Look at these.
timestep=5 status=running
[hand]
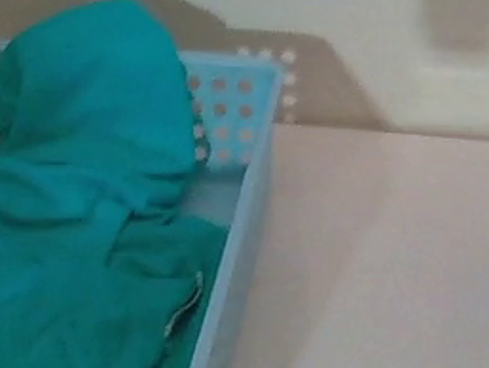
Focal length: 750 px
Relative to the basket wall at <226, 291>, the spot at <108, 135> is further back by 0.146 meters.
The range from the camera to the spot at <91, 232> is 0.381 meters.
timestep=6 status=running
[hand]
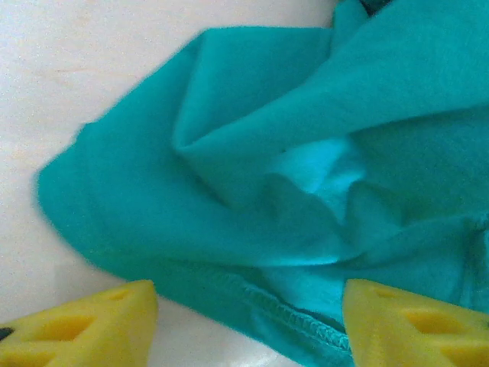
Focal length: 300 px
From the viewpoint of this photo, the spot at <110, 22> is 0.111 meters away.
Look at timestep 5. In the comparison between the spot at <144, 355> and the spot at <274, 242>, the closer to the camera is the spot at <144, 355>.
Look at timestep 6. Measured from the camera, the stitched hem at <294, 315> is 0.108 meters away.
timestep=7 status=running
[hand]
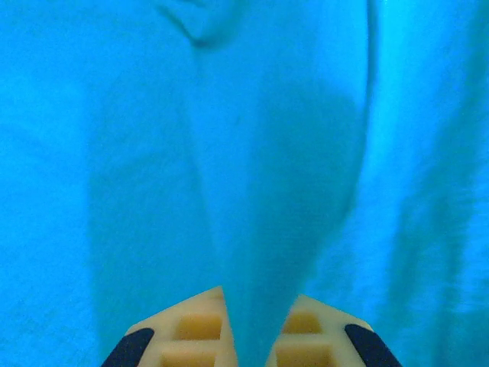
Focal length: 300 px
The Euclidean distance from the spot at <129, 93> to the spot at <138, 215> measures 0.082 meters.
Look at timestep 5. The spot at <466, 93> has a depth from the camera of 0.487 meters.
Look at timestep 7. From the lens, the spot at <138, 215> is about 0.158 meters away.
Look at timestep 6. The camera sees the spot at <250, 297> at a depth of 0.110 meters.
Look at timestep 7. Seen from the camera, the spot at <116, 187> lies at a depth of 0.163 meters.
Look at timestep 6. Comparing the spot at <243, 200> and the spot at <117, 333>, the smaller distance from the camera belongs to the spot at <117, 333>.
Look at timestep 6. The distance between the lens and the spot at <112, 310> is 0.072 meters.
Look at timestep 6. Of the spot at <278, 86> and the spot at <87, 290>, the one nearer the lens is the spot at <87, 290>.
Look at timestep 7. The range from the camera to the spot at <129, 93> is 0.190 meters.
